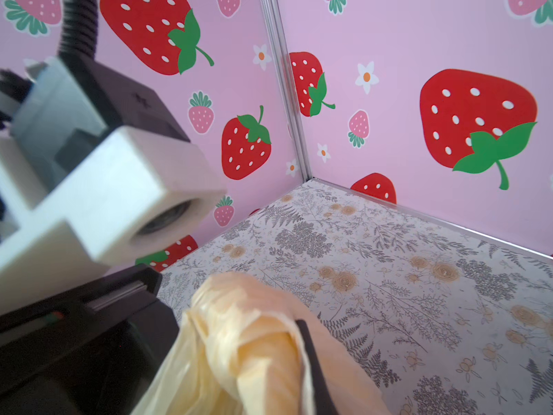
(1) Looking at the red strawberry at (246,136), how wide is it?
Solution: Just about 16 centimetres.
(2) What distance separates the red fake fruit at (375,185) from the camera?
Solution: Roughly 65 centimetres.
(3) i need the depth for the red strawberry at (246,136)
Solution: 71 centimetres or so.
